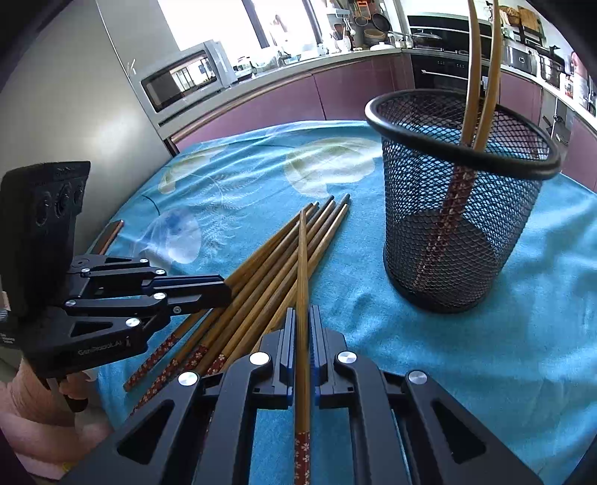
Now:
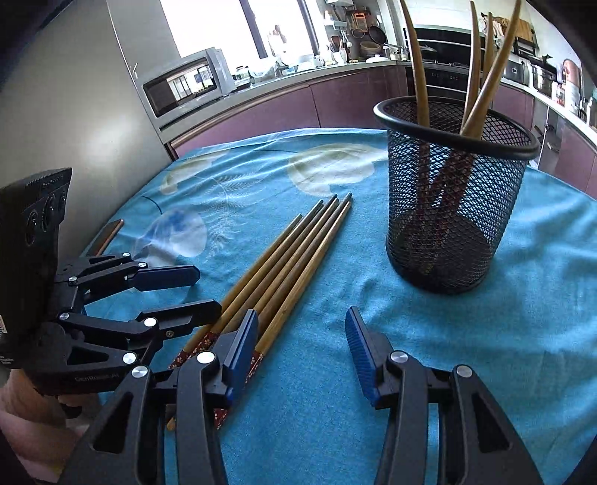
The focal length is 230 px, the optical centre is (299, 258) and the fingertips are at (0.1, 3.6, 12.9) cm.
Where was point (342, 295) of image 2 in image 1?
[333, 312]
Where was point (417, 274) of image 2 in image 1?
[414, 291]
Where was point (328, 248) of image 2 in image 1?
[322, 257]
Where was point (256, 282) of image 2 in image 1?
[246, 295]
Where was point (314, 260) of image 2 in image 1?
[307, 271]
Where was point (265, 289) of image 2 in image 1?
[255, 303]
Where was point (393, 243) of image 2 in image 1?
[389, 255]
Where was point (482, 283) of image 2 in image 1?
[485, 301]
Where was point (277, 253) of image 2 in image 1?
[268, 262]
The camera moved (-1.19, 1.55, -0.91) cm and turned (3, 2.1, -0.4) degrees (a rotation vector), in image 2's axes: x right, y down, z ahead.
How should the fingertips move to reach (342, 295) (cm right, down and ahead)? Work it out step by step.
Same point in image 1: (333, 312)
Lens distortion: small
With the camera's turn undone = (333, 312) rotated by (-3, -2.1, 0.4) degrees = (324, 325)
Shift in y = 325 - 295 = 30 px
Pixels from centre = 325 - 258 = 67 px
Depth = (focal length * move down - pixels from centre * move ahead) / shift = (230 * 1.55 - 67 * (-0.91)) / 30 = (356.5 - (-60.97)) / 30 = 417.47 / 30 = 13.9 cm
Right of the camera = (x - centre x) * depth / focal length = (342 - 299) * 13.9 / 230 = 2.6 cm
Down from the camera = (y - centre y) * depth / focal length = (295 - 258) * 13.9 / 230 = 2.2 cm
From the fingertips = (right, down, depth) - fingertips = (2.6, 2.2, 13.9) - (0.1, 3.6, 12.9) = (2.5, -1.4, 1.0) cm
Would the fingertips close on that exact spot? maybe
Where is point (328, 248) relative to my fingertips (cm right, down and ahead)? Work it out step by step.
Same point in image 1: (322, 257)
Lens distortion: small
With the camera's turn undone = (322, 257) rotated by (-3, -2.1, 0.4) degrees = (313, 269)
Shift in y = 269 - 248 = 21 px
Pixels from centre = 269 - 258 = 11 px
Depth = (focal length * move down - pixels from centre * move ahead) / shift = (230 * 1.55 - 11 * (-0.91)) / 21 = (356.5 - (-10.01)) / 21 = 366.51 / 21 = 17.5 cm
Right of the camera = (x - centre x) * depth / focal length = (328 - 299) * 17.5 / 230 = 2.2 cm
Down from the camera = (y - centre y) * depth / focal length = (248 - 258) * 17.5 / 230 = -0.8 cm
From the fingertips = (right, down, depth) - fingertips = (2.2, -0.8, 17.5) - (0.1, 3.6, 12.9) = (2.1, -4.4, 4.6) cm
Would the fingertips close on that exact spot? no
